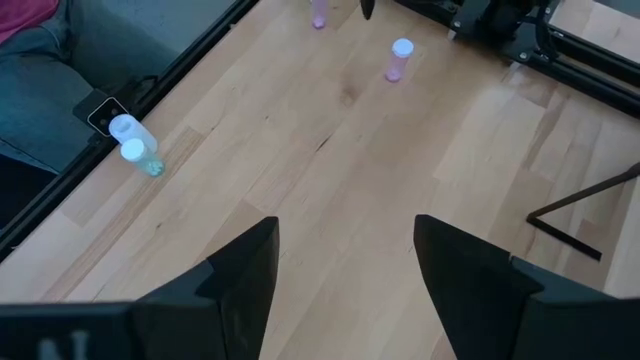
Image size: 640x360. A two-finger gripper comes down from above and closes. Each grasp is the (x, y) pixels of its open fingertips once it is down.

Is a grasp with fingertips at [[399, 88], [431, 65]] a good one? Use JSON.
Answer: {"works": false, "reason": "misses"}

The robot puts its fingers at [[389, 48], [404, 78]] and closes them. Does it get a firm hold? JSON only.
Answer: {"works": true}

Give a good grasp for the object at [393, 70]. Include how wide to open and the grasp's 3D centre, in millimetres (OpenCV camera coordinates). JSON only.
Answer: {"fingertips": [[382, 58], [413, 67]], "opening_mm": 46, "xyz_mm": [109, -164, 457]}

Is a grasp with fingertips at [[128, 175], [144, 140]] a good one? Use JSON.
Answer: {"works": false, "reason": "blocked"}

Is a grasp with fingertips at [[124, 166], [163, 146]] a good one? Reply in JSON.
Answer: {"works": true}

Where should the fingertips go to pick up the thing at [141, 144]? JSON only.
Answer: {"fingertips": [[125, 167], [165, 151]]}

